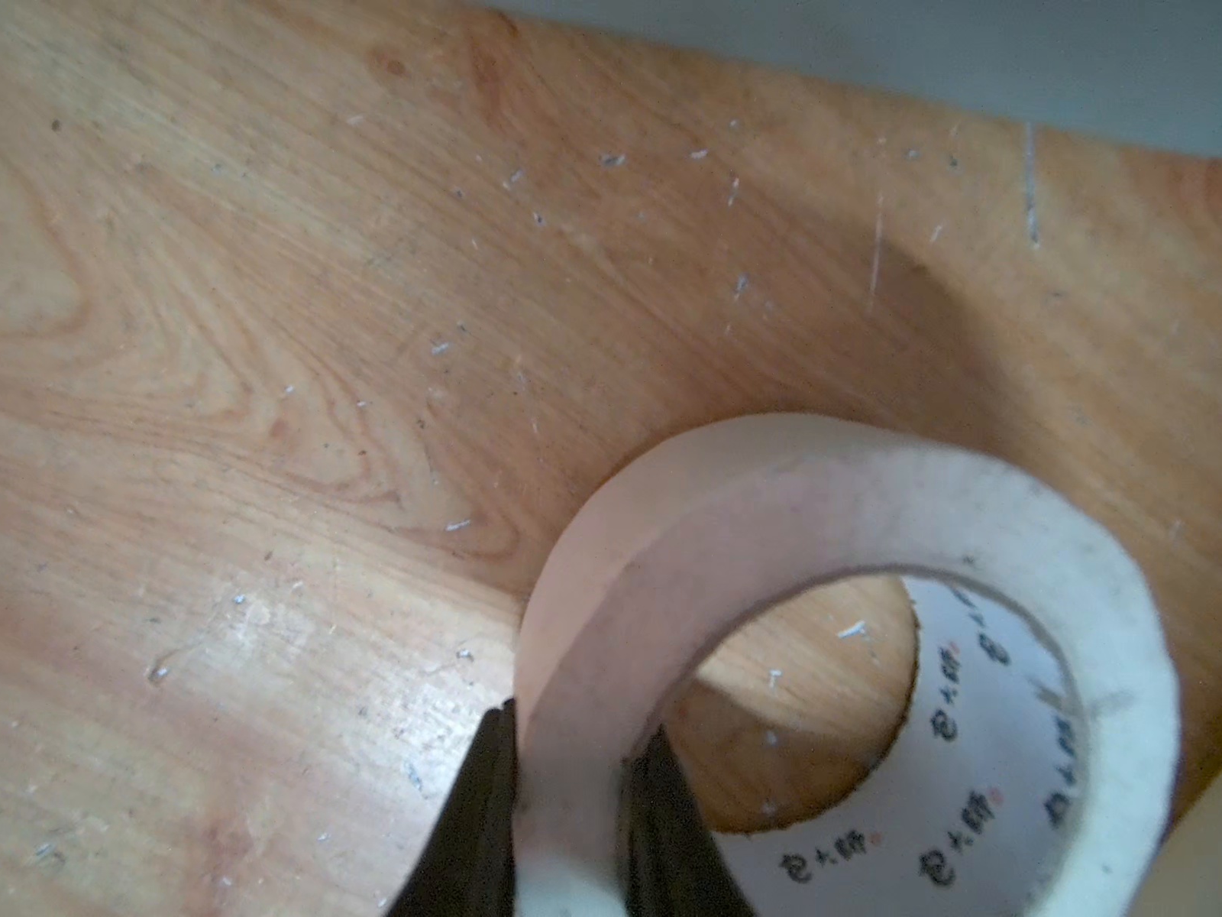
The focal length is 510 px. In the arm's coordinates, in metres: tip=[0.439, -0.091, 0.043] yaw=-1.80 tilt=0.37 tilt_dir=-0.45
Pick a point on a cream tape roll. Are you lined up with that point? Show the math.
Cream tape roll: pixel (1009, 807)
Spot straight below the gripper: (564, 735)
Error right in the image ≈ 0.083 m
Error up in the image ≈ -0.014 m
Image right, in the arm's axes = (cos(yaw), sin(yaw)) = (cos(-1.80), sin(-1.80)) = (-0.227, -0.974)
Image up, in the arm's axes = (-sin(yaw), cos(yaw)) = (0.974, -0.227)
Move = error right × image right + error up × image up = 0.083 × (-0.227, -0.974) + (-0.014) × (0.974, -0.227) = (-0.032, -0.078) m
Goal = tip + move = (0.439, -0.091) + (-0.032, -0.078) = (0.407, -0.169) m
Distance to move = √((-0.032)² + (-0.078)²) = 0.084 m
Lined up (within 0.02 m)? 0.084 ≥ 0.02, so no
